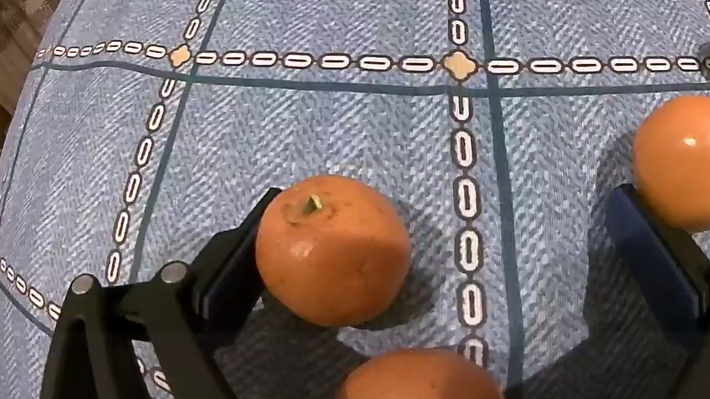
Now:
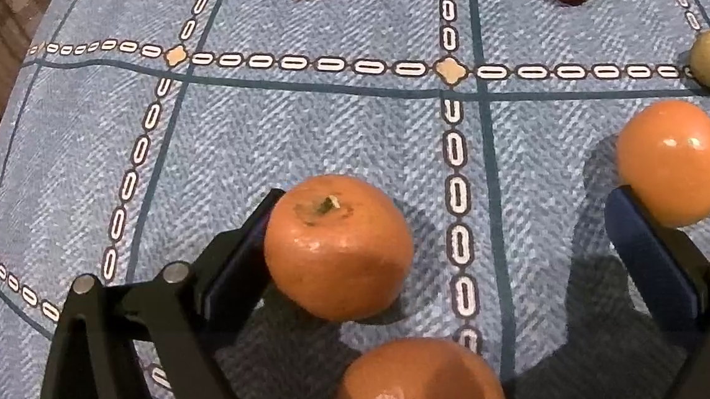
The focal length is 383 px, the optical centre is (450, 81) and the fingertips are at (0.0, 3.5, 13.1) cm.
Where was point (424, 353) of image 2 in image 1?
[423, 368]
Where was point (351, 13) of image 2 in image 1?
[356, 7]
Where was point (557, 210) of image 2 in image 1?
[571, 214]
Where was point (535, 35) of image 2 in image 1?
[549, 26]
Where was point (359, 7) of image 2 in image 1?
[364, 1]
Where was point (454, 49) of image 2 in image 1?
[463, 42]
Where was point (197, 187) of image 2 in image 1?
[200, 188]
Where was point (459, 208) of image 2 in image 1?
[468, 211]
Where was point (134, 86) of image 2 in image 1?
[138, 87]
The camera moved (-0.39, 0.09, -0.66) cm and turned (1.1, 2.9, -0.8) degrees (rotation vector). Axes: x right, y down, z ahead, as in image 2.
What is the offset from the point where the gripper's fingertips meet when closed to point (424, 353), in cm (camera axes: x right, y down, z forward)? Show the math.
Same point in image 1: (423, 368)
Lens distortion: too large to triangulate
Estimated depth ≈ 6.9 cm
Right of the camera ≈ -0.6 cm
Down from the camera ≈ 6.0 cm
From the fingertips = (right, down, depth) - fingertips = (-0.6, 6.0, 6.9) - (0.0, 3.5, 13.1) = (-0.6, 2.5, -6.2) cm
Between the fingers? no
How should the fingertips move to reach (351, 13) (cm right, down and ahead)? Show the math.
Same point in image 1: (356, 7)
Lens distortion: small
Corrected for the turn = (356, 7) rotated by (-1.1, -2.9, 0.8) degrees = (337, 12)
Shift in x = 337 - 351 = -14 px
Pixels from centre = 337 - 450 = -113 px
Depth = (focal length * move right - pixels from centre * move ahead) / shift = (383 * (-0.39) - (-113) * (-0.66)) / (-14) = (-149.37 - 74.58) / (-14) = -223.95 / (-14) = 16.0 cm
Right of the camera ≈ -4.3 cm
Down from the camera ≈ -2.9 cm
From the fingertips = (right, down, depth) - fingertips = (-4.3, -2.9, 16.0) - (0.0, 3.5, 13.1) = (-4.3, -6.4, 2.9) cm
Between the fingers? no
